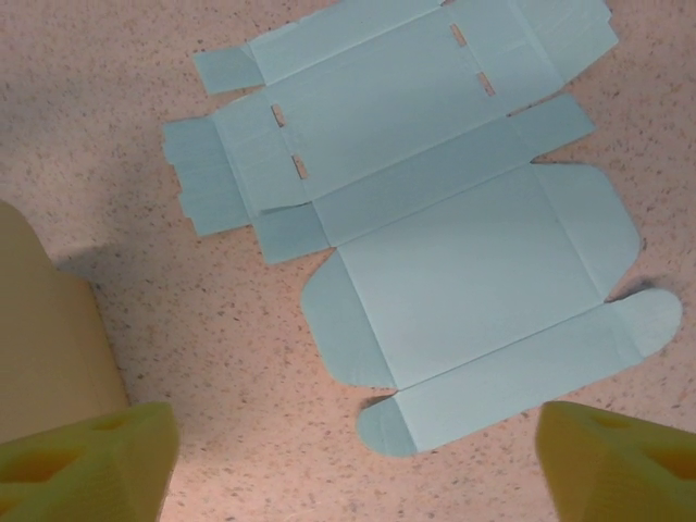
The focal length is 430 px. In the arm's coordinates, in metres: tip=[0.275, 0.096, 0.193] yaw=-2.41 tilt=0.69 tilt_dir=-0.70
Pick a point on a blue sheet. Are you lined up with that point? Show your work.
Blue sheet: pixel (457, 261)
Going straight down, the gripper lands at: (388, 384)
Gap right in the image: about 0.048 m
Gap up in the image: about 0.078 m
Image right, in the arm's axes = (cos(yaw), sin(yaw)) = (cos(-2.41), sin(-2.41)) = (-0.744, -0.668)
Image up, in the arm's axes = (-sin(yaw), cos(yaw)) = (0.668, -0.744)
Move = gap right * image right + gap up * image up = 0.048 * (-0.744, -0.668) + 0.078 * (0.668, -0.744) = (0.016, -0.090) m
Goal = tip + move = (0.275, 0.096) + (0.016, -0.090) = (0.291, 0.006) m
Length of the move = sqrt(0.016^2 + (-0.090)^2) = 0.091 m
Lined up (within 0.02 m)? 0.091 >= 0.02, so no
